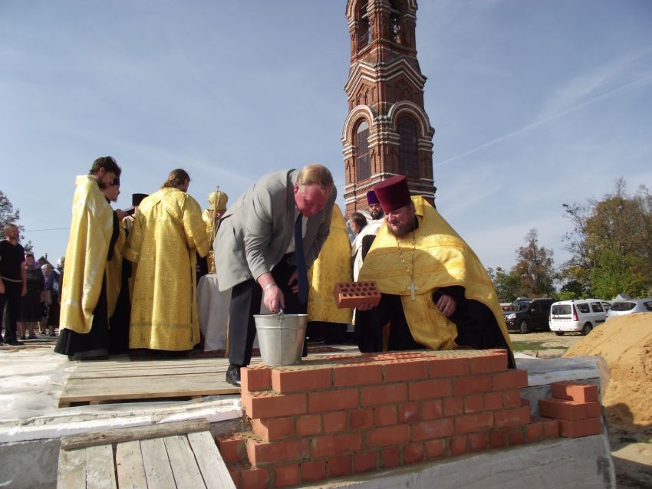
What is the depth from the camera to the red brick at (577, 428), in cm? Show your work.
Edge pixels: (559, 429), (602, 426)
Actual size parallel to the image plane ≈ 25.3 cm
Apparent size = √((602 - 559)² + (429 - 426)²) = 43 px
Focal length ≈ 510 px
Distance from the camera = focal length · actual size / apparent size = 510 · 25.3 / 43 = 300.1 cm
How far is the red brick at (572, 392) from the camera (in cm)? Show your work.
Edge pixels: (550, 390), (599, 394)
Actual size parallel to the image plane ≈ 29.0 cm
Apparent size = √((599 - 550)² + (394 - 390)²) = 49 px
Distance from the camera = focal length · actual size / apparent size = 510 · 29.0 / 49 = 301.8 cm
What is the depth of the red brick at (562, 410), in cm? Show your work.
Edge pixels: (538, 405), (592, 411)
Actual size parallel to the image plane ≈ 32.1 cm
Apparent size = √((592 - 538)² + (411 - 405)²) = 54 px
Distance from the camera = focal length · actual size / apparent size = 510 · 32.1 / 54 = 303.2 cm
